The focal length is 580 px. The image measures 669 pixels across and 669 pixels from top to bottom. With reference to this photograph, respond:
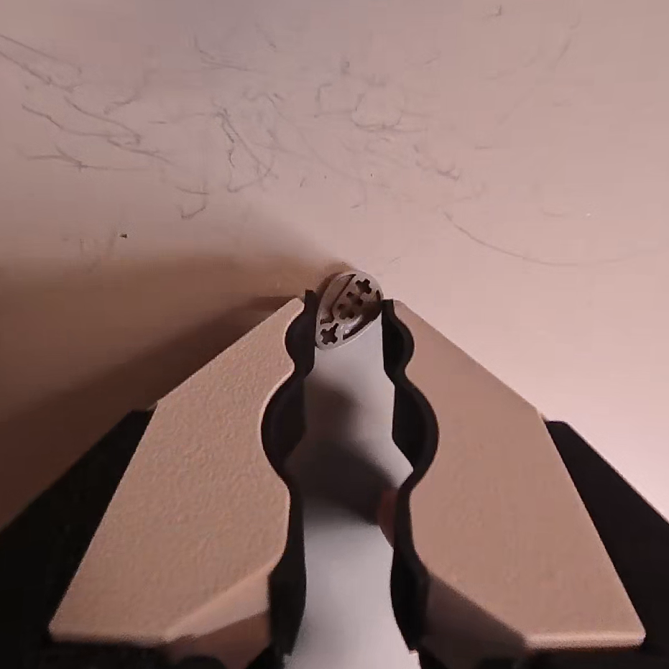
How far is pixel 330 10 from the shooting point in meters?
0.170

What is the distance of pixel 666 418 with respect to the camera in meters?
0.166

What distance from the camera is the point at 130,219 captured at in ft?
0.507

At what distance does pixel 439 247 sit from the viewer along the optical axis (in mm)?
164

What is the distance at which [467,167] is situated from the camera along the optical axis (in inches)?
6.63

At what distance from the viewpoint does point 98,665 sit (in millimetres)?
60

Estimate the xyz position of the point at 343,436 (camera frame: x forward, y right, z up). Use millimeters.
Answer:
(154, 3, -28)

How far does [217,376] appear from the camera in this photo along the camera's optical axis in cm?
10.4

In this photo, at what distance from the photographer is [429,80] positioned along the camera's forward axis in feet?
0.560

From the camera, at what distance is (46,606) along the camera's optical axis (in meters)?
0.066

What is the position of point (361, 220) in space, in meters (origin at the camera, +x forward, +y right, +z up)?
(0.162, 0.008, 0.031)
